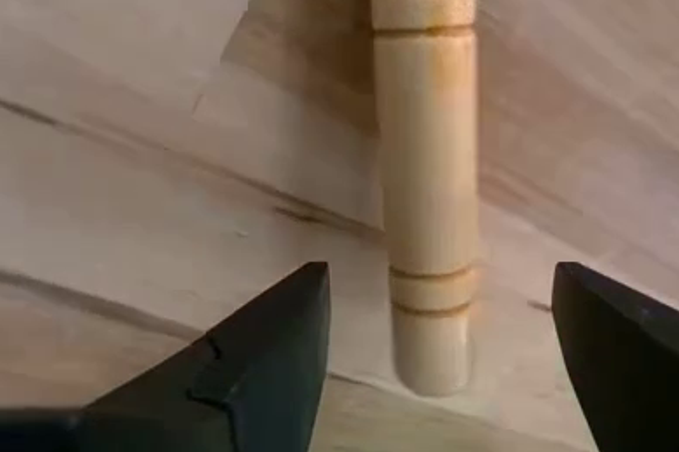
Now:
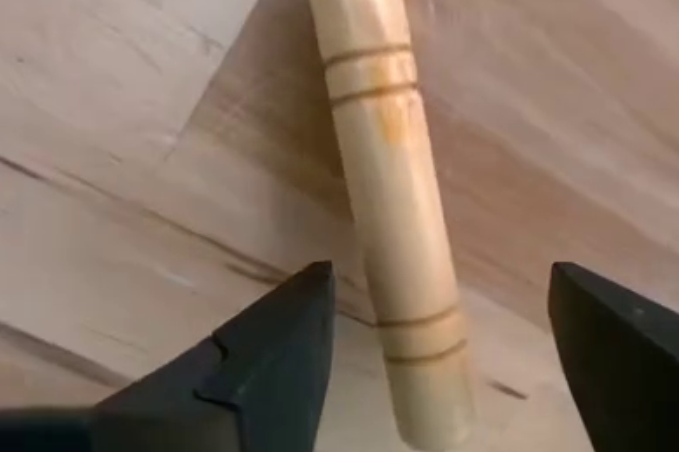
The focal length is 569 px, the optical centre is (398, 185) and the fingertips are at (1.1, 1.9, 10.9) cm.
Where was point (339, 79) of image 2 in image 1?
[388, 8]
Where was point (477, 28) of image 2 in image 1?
out of view
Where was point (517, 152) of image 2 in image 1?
[571, 76]
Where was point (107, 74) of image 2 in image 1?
[123, 1]
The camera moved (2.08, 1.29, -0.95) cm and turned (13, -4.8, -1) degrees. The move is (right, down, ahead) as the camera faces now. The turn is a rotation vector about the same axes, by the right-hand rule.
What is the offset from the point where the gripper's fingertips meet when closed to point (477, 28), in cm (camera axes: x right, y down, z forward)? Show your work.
In image 1: out of view, so can't triangulate
Estimated depth ≈ 12.2 cm
Right of the camera = (x - centre x) * depth / focal length = (477 - 398) * 12.2 / 569 = 1.7 cm
Down from the camera = (y - centre y) * depth / focal length = (28 - 185) * 12.2 / 569 = -3.4 cm
From the fingertips = (right, down, depth) - fingertips = (1.7, -3.4, 12.2) - (1.1, 1.9, 10.9) = (0.6, -5.3, 1.3) cm
Would closing now pinch that exact spot? no
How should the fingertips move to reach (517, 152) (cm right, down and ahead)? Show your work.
In image 1: (571, 76)
Lens distortion: small
Without the rotation = (571, 76) rotated by (-13, 4.8, 1) degrees = (622, 209)
Shift in x = 622 - 517 = 105 px
Pixels from centre = 622 - 398 = 224 px
Depth = (focal length * move right - pixels from centre * move ahead) / shift = (569 * 2.08 - 224 * (-0.95)) / 105 = (1183.52 - (-212.8)) / 105 = 1396.32 / 105 = 13.3 cm
Right of the camera = (x - centre x) * depth / focal length = (517 - 398) * 13.3 / 569 = 2.8 cm
Down from the camera = (y - centre y) * depth / focal length = (152 - 185) * 13.3 / 569 = -0.8 cm
From the fingertips = (right, down, depth) - fingertips = (2.8, -0.8, 13.3) - (1.1, 1.9, 10.9) = (1.7, -2.7, 2.4) cm
Would closing now pinch that exact spot? no
